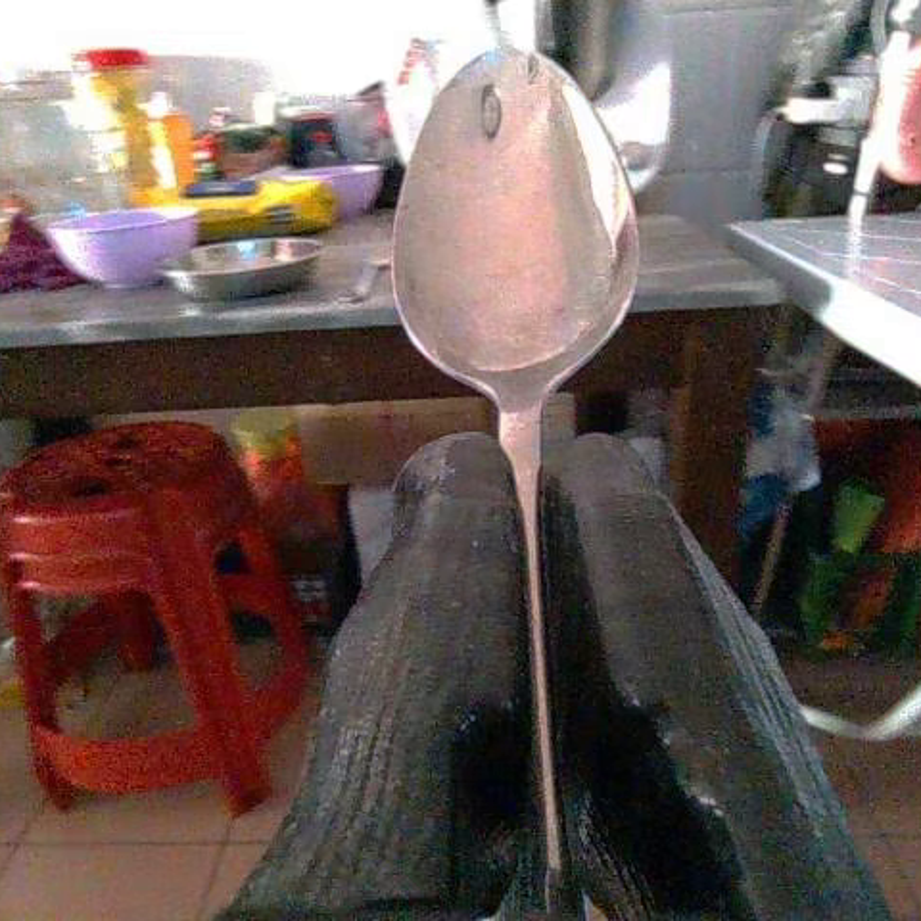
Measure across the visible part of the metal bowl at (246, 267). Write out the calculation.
Actual span ≈ 13.2 cm
Edges: (168, 279), (316, 257)
Apparent span = √((316 − 168)² + (279 − 257)²) = 150 px
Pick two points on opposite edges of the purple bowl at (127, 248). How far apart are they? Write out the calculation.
Actual span ≈ 12.6 cm
Edges: (58, 253), (194, 244)
Apparent span = √((194 − 58)² + (253 − 244)²) = 136 px
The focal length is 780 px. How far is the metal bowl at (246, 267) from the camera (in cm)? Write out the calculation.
Depth = focal length × actual span ÷ apparent span = 780 × 13.2 ÷ 150 = 68.6 cm
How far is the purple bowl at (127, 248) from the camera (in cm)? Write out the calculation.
Depth = focal length × actual span ÷ apparent span = 780 × 12.6 ÷ 136 = 72.3 cm
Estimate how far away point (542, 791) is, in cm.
7.0
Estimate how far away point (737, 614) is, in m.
0.065
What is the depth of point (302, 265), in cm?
69.7
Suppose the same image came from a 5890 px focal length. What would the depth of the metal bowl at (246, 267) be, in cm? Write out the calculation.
Depth = focal length × actual span ÷ apparent span = 5890 × 13.2 ÷ 150 = 518.3 cm
